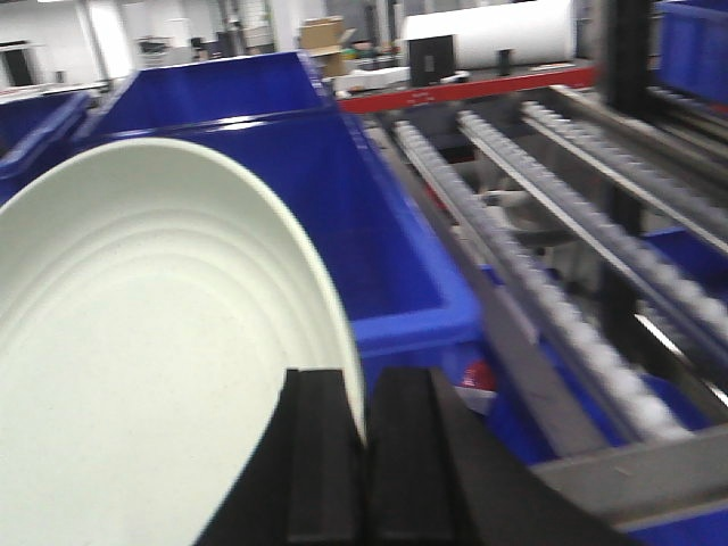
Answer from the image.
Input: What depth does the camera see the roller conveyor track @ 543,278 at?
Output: ~73.1 centimeters
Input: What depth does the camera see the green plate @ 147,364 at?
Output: ~16.3 centimeters
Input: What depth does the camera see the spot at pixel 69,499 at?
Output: ~17.0 centimeters
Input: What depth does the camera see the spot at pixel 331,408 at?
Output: ~9.9 centimeters
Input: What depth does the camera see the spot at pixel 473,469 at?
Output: ~7.9 centimeters
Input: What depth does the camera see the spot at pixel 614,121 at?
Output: ~104.9 centimeters
